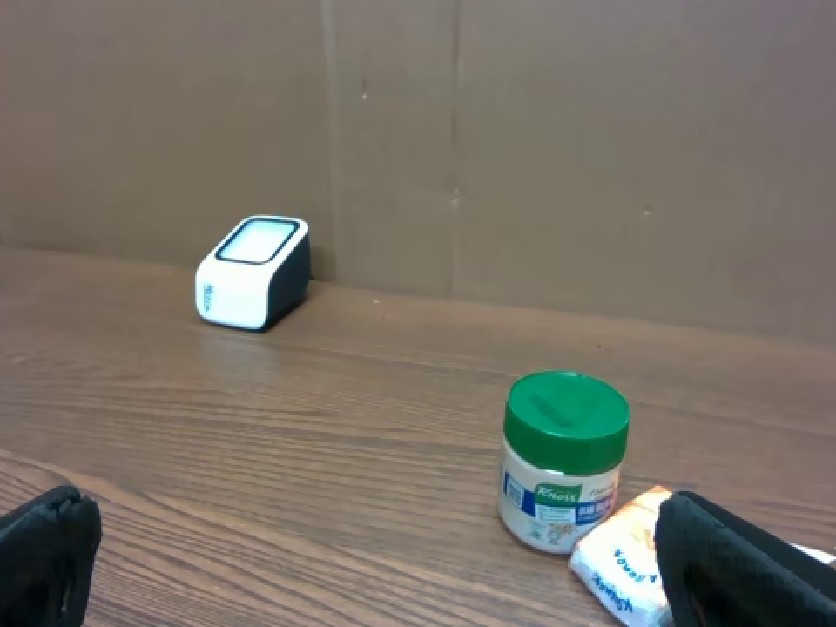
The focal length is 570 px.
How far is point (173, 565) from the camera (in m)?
0.32
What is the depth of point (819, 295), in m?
0.52
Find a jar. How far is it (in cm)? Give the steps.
Location: (565, 427)
Edges: (546, 552), (574, 373)
Size in pixels = sqrt((574 - 546)^2 + (552 - 373)^2) = 181 px
Actual size: about 10.1 cm
Depth = focal length * actual size / size in pixels = 570 * 10.1 / 181 = 31.8 cm
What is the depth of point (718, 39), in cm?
47.3
